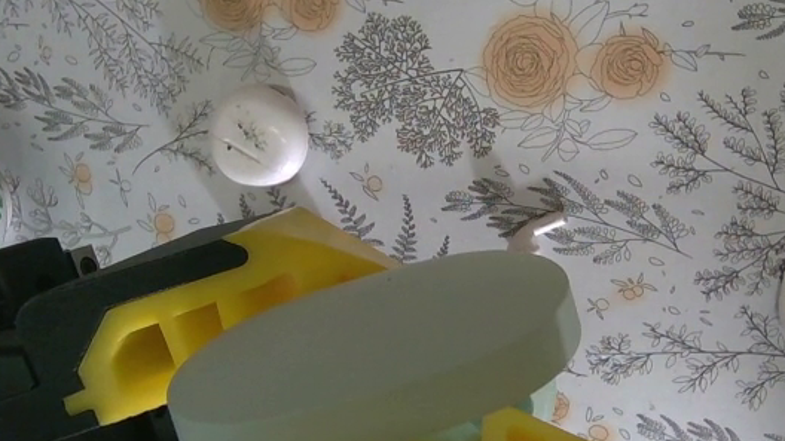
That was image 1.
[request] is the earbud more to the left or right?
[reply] right
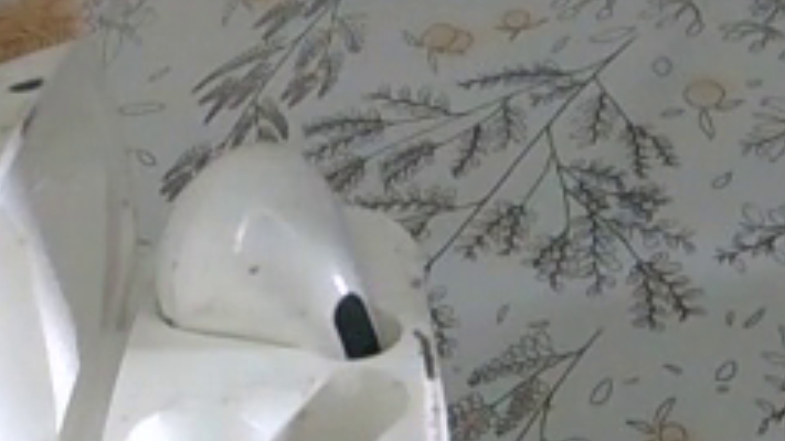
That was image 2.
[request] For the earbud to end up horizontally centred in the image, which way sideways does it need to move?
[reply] right
